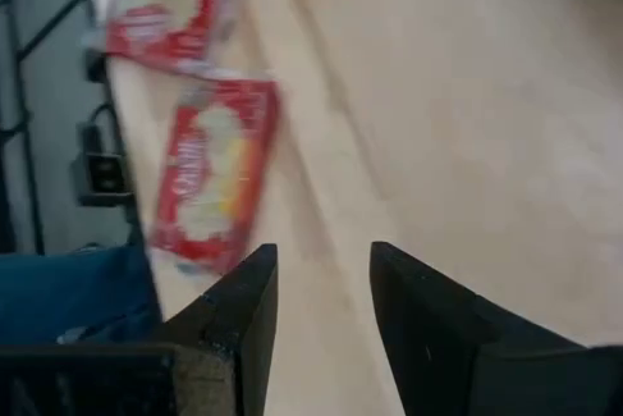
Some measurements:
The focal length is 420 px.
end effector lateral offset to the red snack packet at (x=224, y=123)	0.057 m to the left
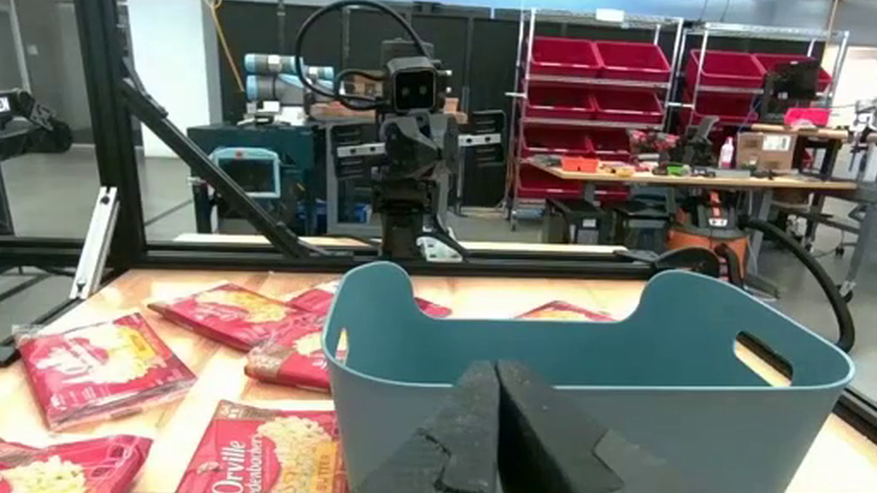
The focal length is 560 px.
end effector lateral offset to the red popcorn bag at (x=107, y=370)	0.278 m to the left
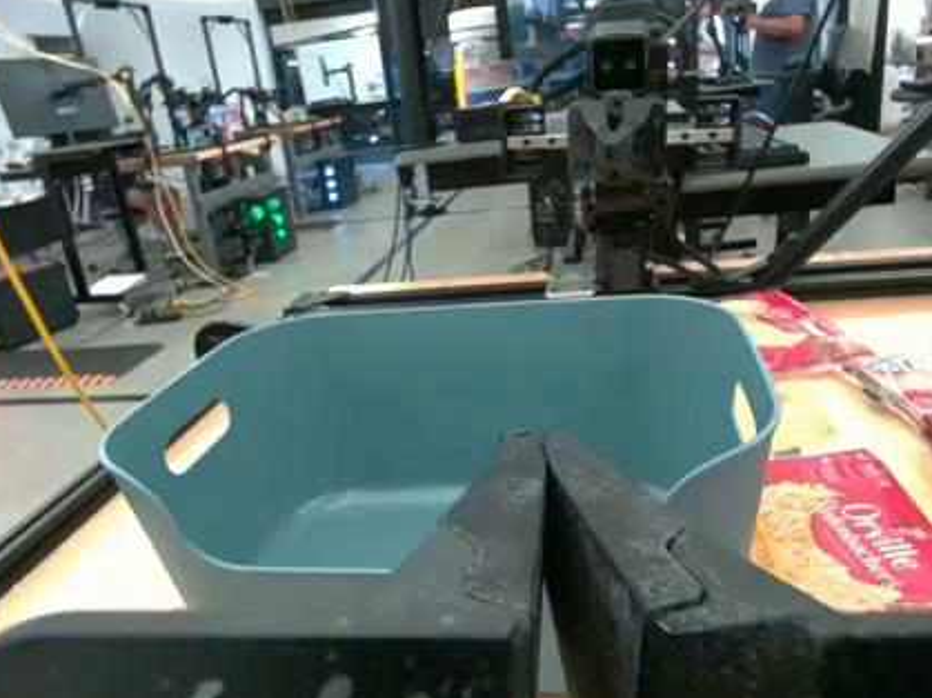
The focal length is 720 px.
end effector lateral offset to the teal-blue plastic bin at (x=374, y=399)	0.074 m to the left
